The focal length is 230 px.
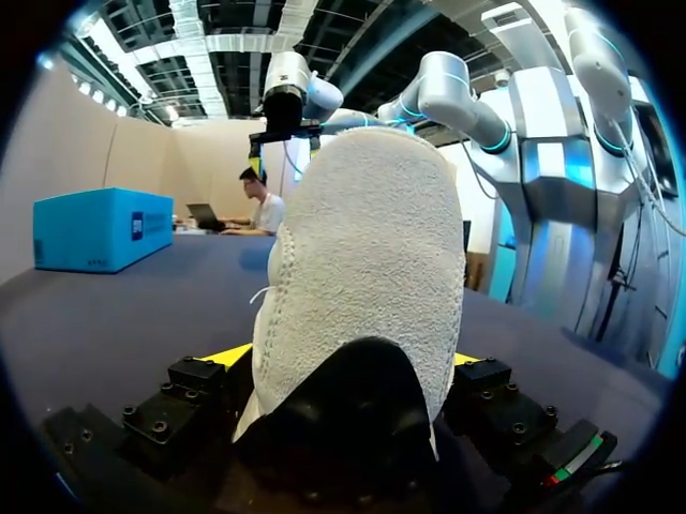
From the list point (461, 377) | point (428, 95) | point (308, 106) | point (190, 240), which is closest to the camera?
point (461, 377)

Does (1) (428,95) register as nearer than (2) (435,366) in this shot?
No

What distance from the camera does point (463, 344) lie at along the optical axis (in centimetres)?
18.9

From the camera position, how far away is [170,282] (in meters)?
0.258

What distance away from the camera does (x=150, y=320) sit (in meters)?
0.153

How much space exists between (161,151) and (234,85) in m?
3.582

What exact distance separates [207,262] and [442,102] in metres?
0.589

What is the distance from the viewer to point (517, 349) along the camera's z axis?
0.554ft

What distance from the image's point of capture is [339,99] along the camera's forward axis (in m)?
0.465

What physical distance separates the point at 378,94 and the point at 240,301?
574.2cm

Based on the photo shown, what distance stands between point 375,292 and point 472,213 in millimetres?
3139

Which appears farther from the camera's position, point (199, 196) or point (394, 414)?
point (199, 196)

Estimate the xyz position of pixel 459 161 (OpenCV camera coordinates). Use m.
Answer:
(1.789, -1.533, 2.851)

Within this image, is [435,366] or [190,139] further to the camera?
[190,139]

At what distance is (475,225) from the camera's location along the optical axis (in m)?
2.532

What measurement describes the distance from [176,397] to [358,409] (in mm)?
57

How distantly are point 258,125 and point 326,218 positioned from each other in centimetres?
261.9

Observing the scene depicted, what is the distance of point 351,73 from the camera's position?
354.6 centimetres

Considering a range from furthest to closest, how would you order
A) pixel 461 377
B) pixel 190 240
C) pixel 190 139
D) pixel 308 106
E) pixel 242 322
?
pixel 190 139 > pixel 190 240 > pixel 308 106 > pixel 242 322 > pixel 461 377

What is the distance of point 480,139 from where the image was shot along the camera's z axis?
46.4 centimetres

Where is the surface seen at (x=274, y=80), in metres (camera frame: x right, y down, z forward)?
(-0.133, -0.366, 0.333)

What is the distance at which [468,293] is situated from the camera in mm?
367

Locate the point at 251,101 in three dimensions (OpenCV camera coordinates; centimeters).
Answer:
(-217.6, -391.7, 416.2)
